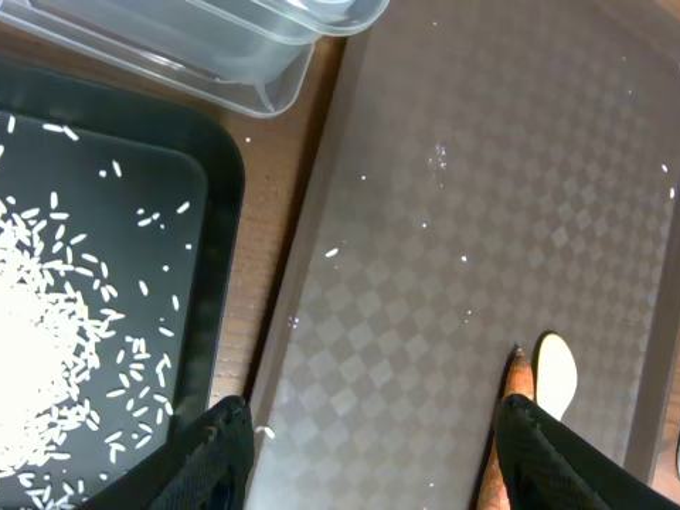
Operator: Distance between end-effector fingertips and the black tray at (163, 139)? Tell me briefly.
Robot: Distance is 0.158 metres.
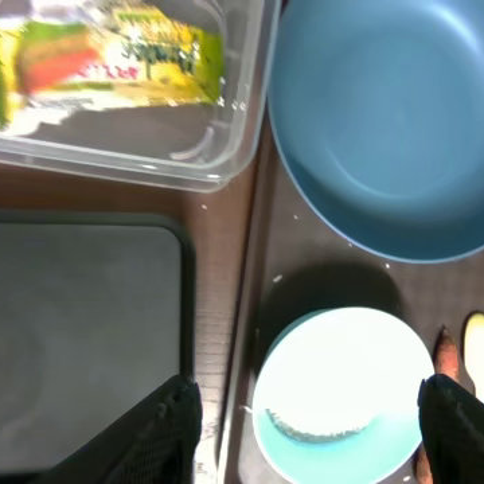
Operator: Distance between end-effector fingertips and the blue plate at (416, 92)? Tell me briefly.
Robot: Distance is 0.273 metres.
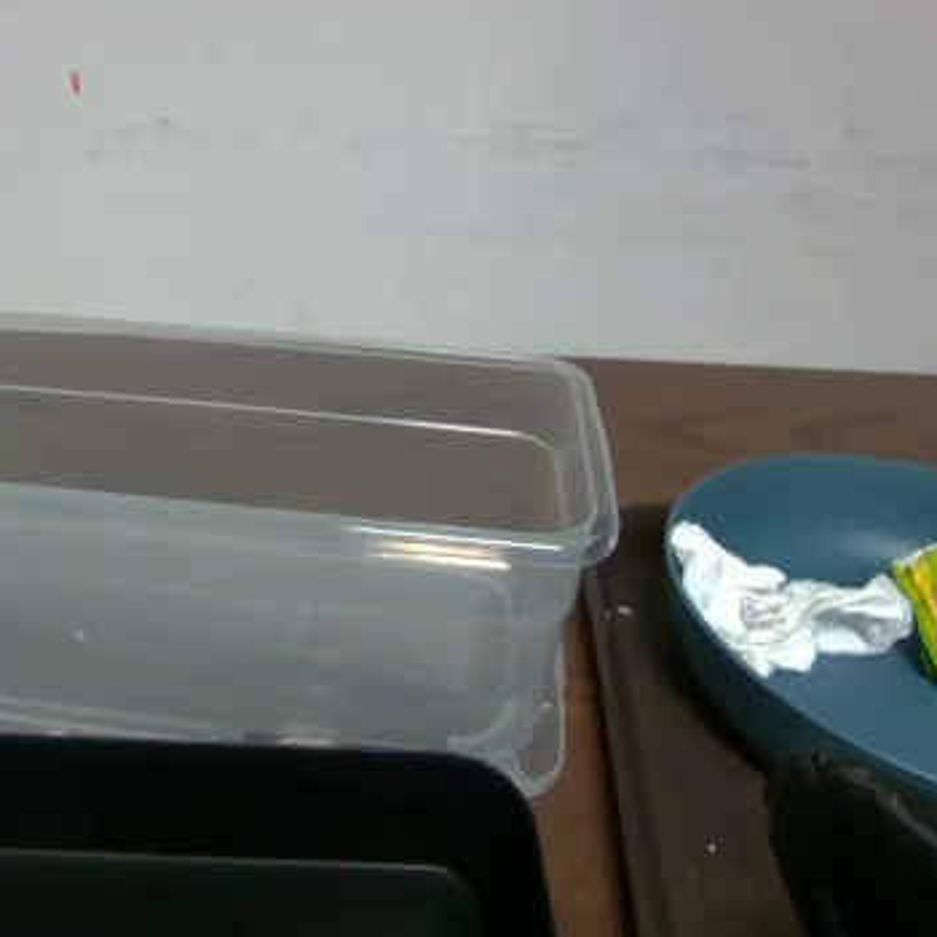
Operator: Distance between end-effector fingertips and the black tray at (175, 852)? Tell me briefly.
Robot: Distance is 0.196 metres.
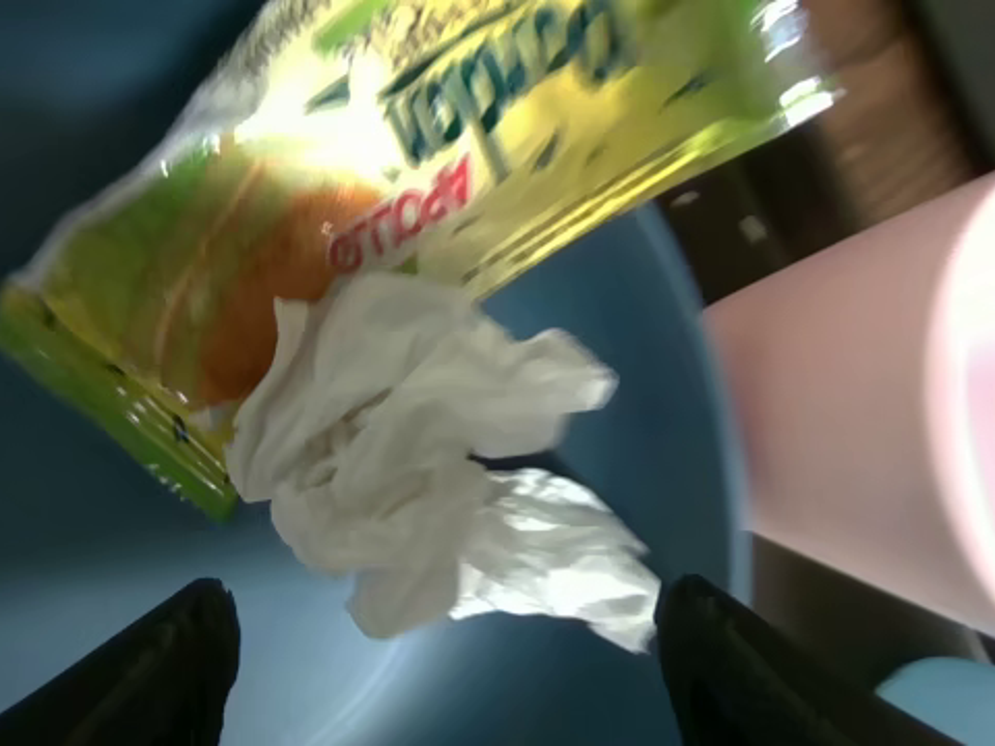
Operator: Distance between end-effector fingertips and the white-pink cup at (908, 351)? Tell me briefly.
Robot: Distance is 0.073 metres.
